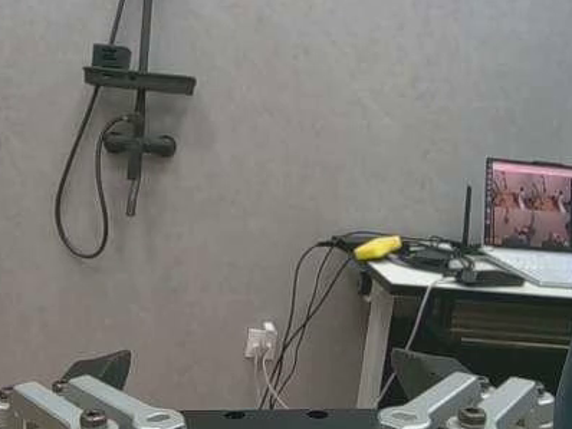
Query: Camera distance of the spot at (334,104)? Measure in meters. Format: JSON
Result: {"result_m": 1.58}
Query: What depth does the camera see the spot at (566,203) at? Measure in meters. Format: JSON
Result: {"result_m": 1.52}
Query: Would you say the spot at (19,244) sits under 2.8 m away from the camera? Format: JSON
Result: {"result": true}
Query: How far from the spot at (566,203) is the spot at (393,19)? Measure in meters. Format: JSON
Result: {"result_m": 0.66}
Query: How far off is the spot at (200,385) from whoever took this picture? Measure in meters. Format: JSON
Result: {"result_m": 1.66}
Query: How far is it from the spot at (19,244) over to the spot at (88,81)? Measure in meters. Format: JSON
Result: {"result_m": 0.51}
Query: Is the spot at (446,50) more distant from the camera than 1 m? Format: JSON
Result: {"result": true}
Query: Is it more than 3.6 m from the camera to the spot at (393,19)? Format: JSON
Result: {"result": false}
